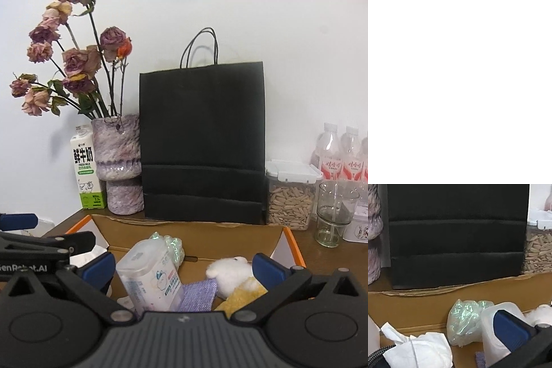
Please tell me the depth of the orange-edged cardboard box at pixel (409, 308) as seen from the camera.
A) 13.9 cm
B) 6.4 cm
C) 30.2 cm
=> C
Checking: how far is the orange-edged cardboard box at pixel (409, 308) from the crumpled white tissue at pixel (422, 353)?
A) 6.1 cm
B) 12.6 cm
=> B
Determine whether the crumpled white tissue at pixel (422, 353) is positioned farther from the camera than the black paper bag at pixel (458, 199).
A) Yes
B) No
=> B
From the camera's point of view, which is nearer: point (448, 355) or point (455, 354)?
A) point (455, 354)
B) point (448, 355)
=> B
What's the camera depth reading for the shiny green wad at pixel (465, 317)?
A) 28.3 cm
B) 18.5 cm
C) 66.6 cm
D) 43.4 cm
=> A
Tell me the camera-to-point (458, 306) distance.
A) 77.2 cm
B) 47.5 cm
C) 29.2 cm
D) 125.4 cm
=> C
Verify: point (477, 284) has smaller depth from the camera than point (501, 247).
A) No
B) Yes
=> B
